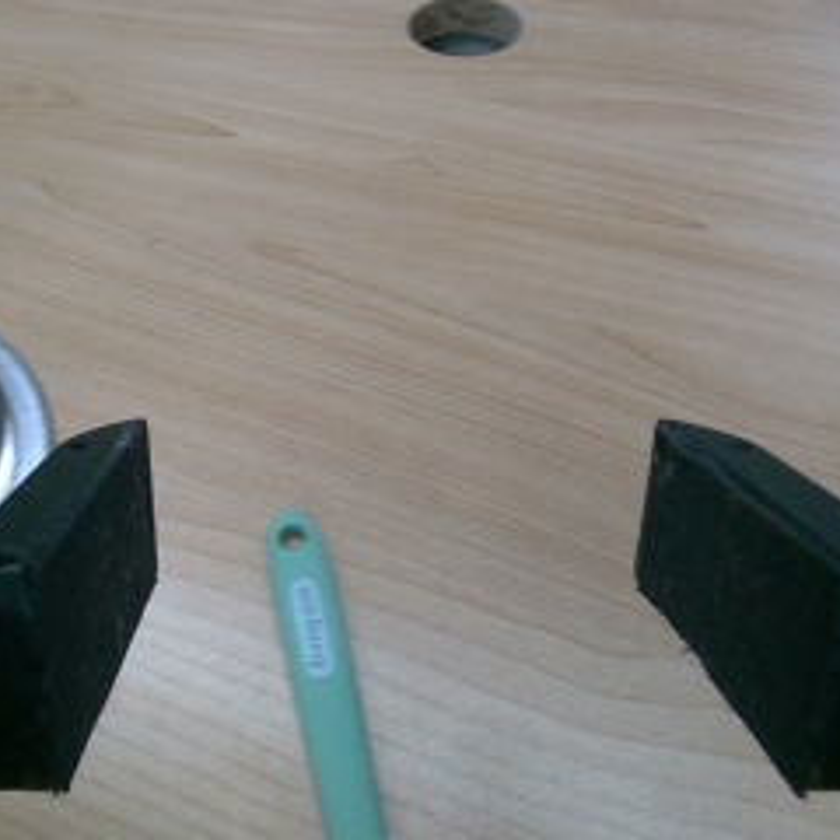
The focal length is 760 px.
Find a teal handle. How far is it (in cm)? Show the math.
Position in the image: (302, 582)
Edge pixels: (291, 683), (353, 670)
Span in the image = sqrt((353 - 291)**2 + (683 - 670)**2) = 63 px
Physical span ~ 1.4 cm
Depth = focal length * physical span / span in the image = 760 * 1.4 / 63 = 16.9 cm
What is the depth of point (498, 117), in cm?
29.7
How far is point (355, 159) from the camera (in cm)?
28.7
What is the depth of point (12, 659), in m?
0.07
